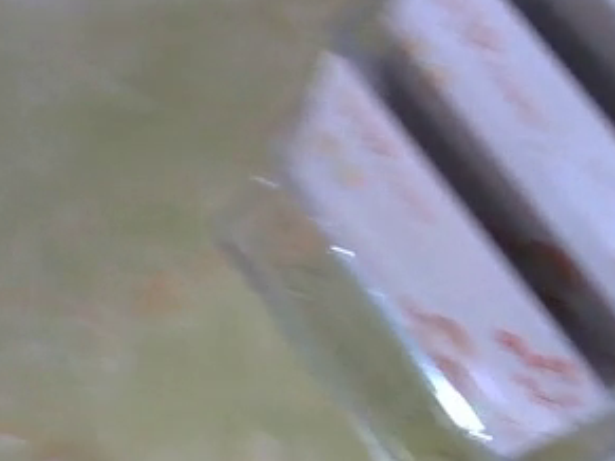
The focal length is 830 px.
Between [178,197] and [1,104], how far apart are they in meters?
0.064

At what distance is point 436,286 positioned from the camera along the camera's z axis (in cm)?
17.2

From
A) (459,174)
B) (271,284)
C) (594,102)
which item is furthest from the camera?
(271,284)

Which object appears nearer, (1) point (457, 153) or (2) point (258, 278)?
(1) point (457, 153)

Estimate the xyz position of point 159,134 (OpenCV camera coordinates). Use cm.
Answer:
(-4.2, -2.7, 24.8)

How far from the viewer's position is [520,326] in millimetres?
153

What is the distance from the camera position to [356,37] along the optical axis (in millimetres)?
165

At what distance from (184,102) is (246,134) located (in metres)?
0.021

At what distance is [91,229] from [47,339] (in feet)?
0.113

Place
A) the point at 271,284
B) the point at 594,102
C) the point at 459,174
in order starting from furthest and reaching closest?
the point at 271,284, the point at 459,174, the point at 594,102

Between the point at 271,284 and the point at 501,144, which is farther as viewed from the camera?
the point at 271,284

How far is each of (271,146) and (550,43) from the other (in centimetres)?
11.0

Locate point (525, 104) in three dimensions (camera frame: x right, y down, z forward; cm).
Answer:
(3.7, -2.1, 14.0)

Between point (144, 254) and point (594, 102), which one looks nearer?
point (594, 102)

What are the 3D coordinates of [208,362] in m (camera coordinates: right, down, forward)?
(-0.027, 0.037, 0.234)

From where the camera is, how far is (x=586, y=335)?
0.153 meters

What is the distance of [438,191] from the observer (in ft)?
0.511

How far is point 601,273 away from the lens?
142 mm

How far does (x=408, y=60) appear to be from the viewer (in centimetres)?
15.8

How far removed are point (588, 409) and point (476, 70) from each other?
0.065 m

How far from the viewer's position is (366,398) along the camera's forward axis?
22.1 cm

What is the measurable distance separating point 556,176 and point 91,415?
0.515ft

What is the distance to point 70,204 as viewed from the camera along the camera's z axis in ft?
0.826
